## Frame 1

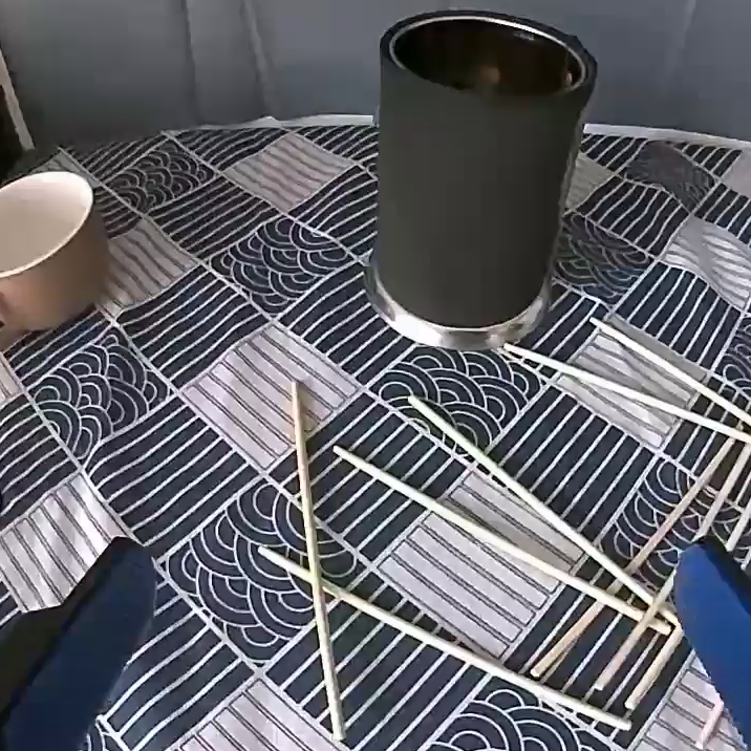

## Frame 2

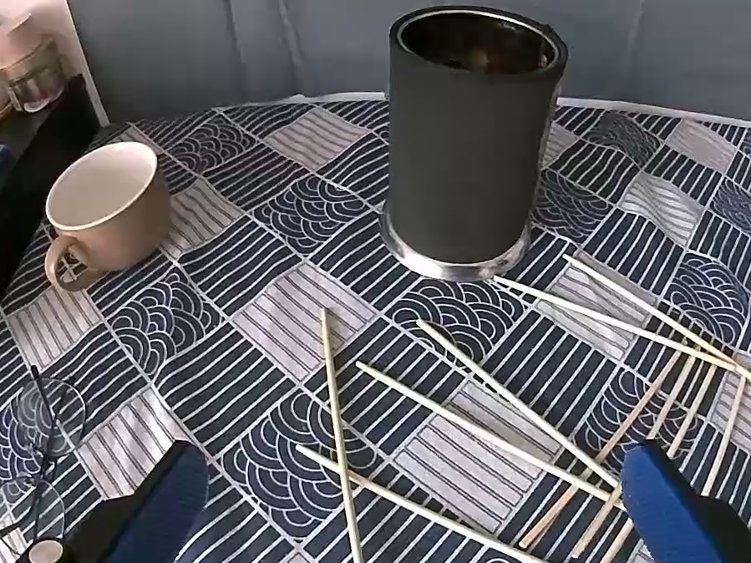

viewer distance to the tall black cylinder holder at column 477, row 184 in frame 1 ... 297 millimetres
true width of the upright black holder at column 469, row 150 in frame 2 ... 100 millimetres
